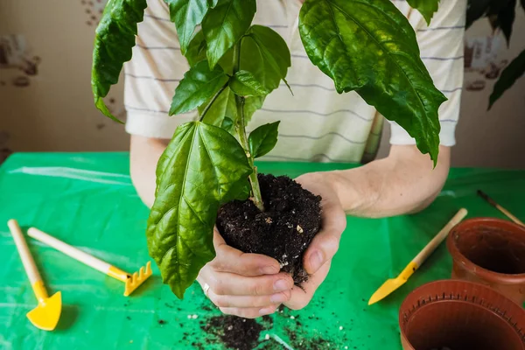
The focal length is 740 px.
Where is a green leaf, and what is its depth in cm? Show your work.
Location: (192, 199)
Opposite edges: (169, 284), (213, 127)
Size in pixels = sqrt((213 - 169)**2 + (284 - 127)**2) = 163 px
Actual size ~ 13.0 cm
Depth = focal length * actual size / size in pixels = 740 * 13.0 / 163 = 59.0 cm
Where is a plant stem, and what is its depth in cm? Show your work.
Location: (244, 139)
Opposite edges: (234, 48), (262, 211)
Size in pixels = sqrt((262 - 234)**2 + (211 - 48)**2) = 165 px
Actual size ~ 15.2 cm
Depth = focal length * actual size / size in pixels = 740 * 15.2 / 165 = 68.2 cm
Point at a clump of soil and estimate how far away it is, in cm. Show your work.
Location: (274, 223)
Opposite edges: (217, 217), (319, 227)
Size in pixels = sqrt((319 - 217)**2 + (227 - 217)**2) = 102 px
Actual size ~ 9.8 cm
Depth = focal length * actual size / size in pixels = 740 * 9.8 / 102 = 71.1 cm
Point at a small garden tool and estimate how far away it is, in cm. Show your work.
Location: (95, 262)
Opposite edges: (27, 231), (143, 282)
Size in pixels = sqrt((143 - 27)**2 + (282 - 231)**2) = 127 px
Actual size ~ 15.0 cm
Depth = focal length * actual size / size in pixels = 740 * 15.0 / 127 = 87.4 cm
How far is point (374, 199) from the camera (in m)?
0.946
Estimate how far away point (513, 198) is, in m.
1.003
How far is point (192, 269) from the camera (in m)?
0.590
